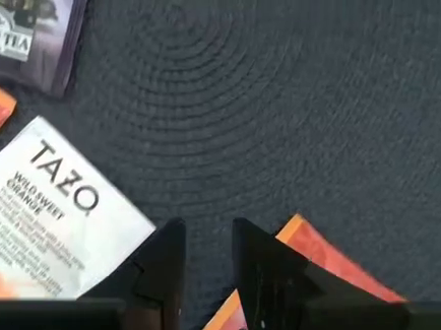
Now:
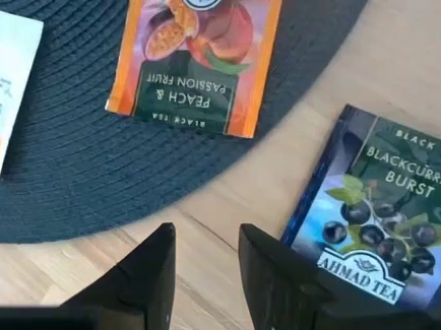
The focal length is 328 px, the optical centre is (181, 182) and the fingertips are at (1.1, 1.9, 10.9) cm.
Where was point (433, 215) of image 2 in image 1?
out of view
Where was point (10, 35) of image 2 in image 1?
[108, 218]
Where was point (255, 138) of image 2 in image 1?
out of view
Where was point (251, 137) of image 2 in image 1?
out of view
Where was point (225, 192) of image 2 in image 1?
out of view
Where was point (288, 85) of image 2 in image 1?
out of view
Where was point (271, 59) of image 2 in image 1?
out of view
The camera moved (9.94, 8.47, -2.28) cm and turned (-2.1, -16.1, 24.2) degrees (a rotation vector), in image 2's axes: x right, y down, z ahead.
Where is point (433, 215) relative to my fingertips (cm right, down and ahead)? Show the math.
Same point in image 1: out of view, so can't triangulate
Depth ≈ 12.2 cm
Right of the camera = (x − centre x) × depth ÷ focal length = (433 − 181) × 12.2 ÷ 328 = 9.4 cm
Down from the camera = (y − centre y) × depth ÷ focal length = (215 − 182) × 12.2 ÷ 328 = 1.2 cm
From the fingertips = (right, down, depth) − fingertips = (9.4, 1.2, 12.2) − (1.1, 1.9, 10.9) = (8.3, -0.7, 1.3) cm
Would closing now pinch that exact spot? no
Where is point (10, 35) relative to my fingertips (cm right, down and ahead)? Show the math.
Same point in image 1: (108, 218)
Lens distortion: small
Without the rotation = (108, 218) rotated by (2.1, 16.1, -24.2) degrees = (217, 213)
Disparity in x = 217 − 10 = 207 px
Pixels from centre = 217 − 181 = 36 px
Depth = (focal length × move right − pixels from centre × move ahead) ÷ disparity = (328 × 9.94 − 36 × (-2.28)) ÷ 207 = (3260.32 − (-82.08)) ÷ 207 = 3342.4 ÷ 207 = 16.1 cm
Right of the camera = (x − centre x) × depth ÷ focal length = (10 − 181) × 16.1 ÷ 328 = -8.4 cm
Down from the camera = (y − centre y) × depth ÷ focal length = (35 − 182) × 16.1 ÷ 328 = -7.2 cm
From the fingertips = (right, down, depth) − fingertips = (-8.4, -7.2, 16.1) − (1.1, 1.9, 10.9) = (-9.5, -9.1, 5.2) cm
Would closing now pinch that exact spot? no
